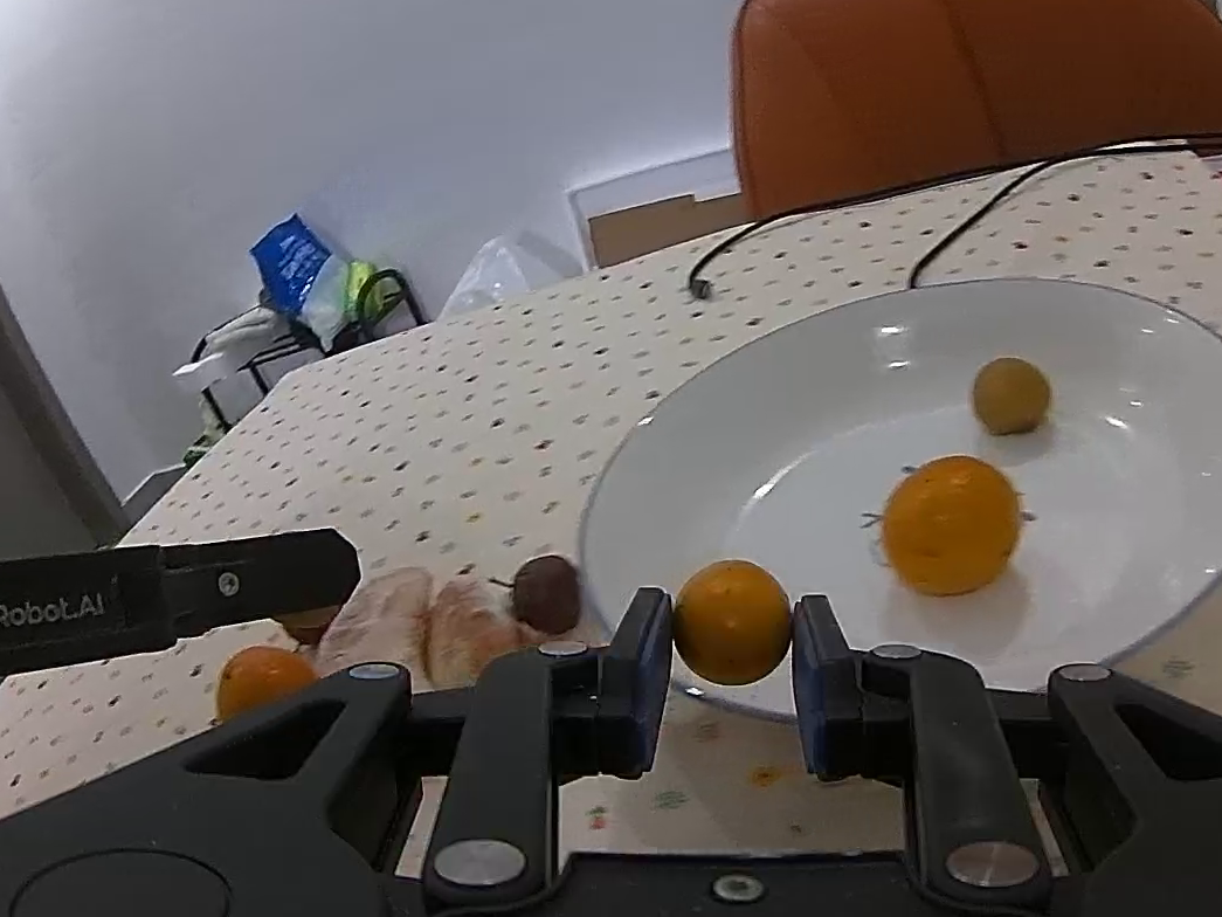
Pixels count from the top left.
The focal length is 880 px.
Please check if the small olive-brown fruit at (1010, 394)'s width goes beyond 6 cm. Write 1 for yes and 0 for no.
0
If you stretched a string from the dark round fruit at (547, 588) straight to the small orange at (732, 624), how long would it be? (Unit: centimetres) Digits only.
16.5
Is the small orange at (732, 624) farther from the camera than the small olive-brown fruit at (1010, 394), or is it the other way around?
small olive-brown fruit
